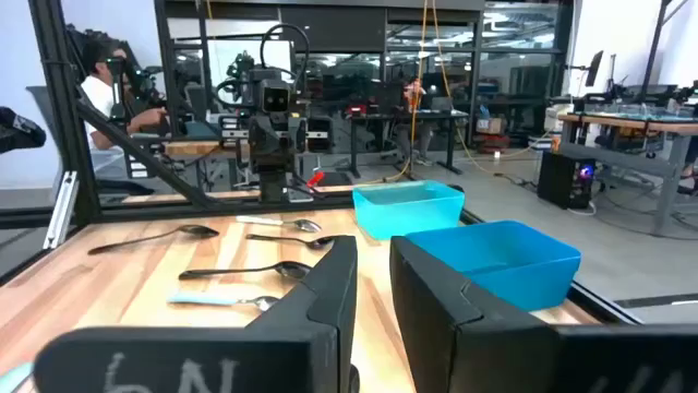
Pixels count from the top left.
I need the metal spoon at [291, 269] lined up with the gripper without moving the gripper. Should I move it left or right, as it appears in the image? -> Right
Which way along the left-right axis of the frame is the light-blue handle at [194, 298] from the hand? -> Left
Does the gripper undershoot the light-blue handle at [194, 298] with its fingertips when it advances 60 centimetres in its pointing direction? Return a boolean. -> False
